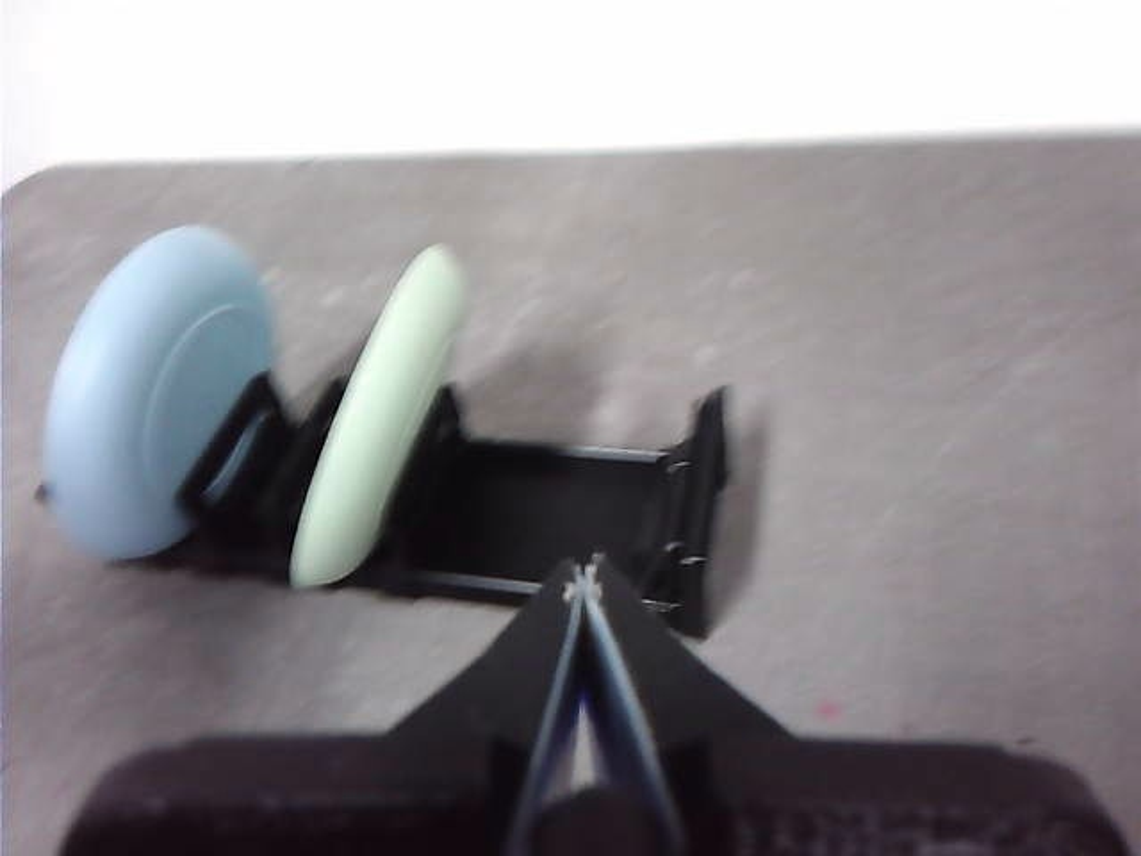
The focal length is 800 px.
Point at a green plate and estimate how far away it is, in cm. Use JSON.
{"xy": [378, 411], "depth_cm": 36.1}
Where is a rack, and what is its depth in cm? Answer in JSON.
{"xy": [555, 509], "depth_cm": 50.8}
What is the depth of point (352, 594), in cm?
49.5
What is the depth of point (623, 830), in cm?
8.1
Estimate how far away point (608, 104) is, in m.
0.767
